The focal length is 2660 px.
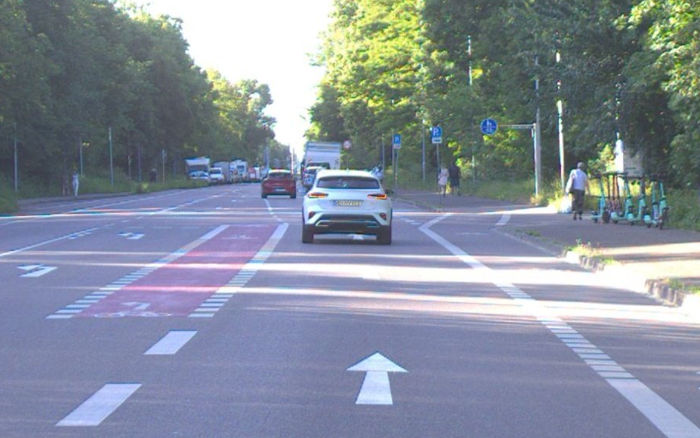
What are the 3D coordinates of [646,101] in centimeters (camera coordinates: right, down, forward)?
(757, -297, 6770)

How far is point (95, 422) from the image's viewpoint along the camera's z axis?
15.8 metres

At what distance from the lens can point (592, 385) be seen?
19225mm

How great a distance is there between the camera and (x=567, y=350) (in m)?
22.9

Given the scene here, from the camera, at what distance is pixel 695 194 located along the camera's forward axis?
2498 inches

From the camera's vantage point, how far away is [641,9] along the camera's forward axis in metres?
66.7

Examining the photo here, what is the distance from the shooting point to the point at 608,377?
2006 cm

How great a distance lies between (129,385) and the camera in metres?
18.4

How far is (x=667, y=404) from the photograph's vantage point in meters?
17.8

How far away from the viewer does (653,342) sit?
24724 millimetres
